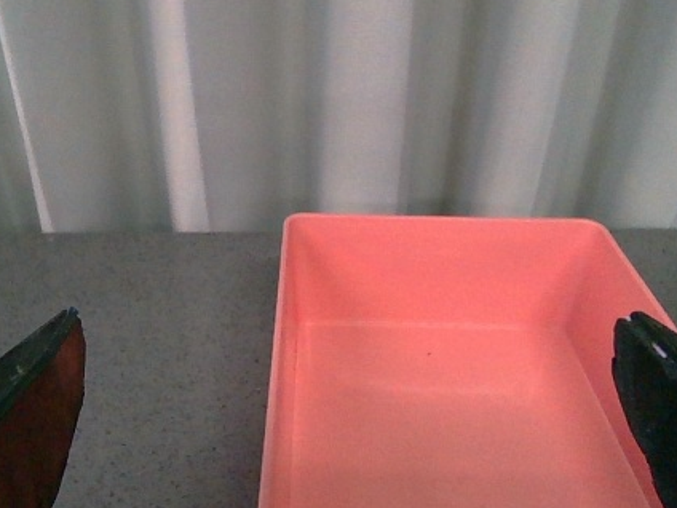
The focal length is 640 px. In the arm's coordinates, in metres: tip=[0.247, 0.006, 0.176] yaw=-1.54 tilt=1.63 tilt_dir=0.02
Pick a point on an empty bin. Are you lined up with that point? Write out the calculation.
Empty bin: pixel (463, 435)
Going straight down, the gripper lands: below the picture
Offset right in the picture ≈ 0.108 m
Offset up in the picture ≈ 0.236 m
Picture right, in the arm's axes = (cos(yaw), sin(yaw)) = (cos(-1.54), sin(-1.54)) = (0.031, -1.000)
Picture up, in the arm's axes = (-sin(yaw), cos(yaw)) = (1.000, 0.031)
Move = offset right × picture right + offset up × picture up = 0.108 × (0.031, -1.000) + 0.236 × (1.000, 0.031) = (0.239, -0.101) m
Goal = tip + move = (0.247, 0.006) + (0.239, -0.101) = (0.486, -0.095) m
Distance to move = √(0.239² + (-0.101)²) = 0.259 m
Lined up (within 0.02 m)? 0.259 ≥ 0.02, so no
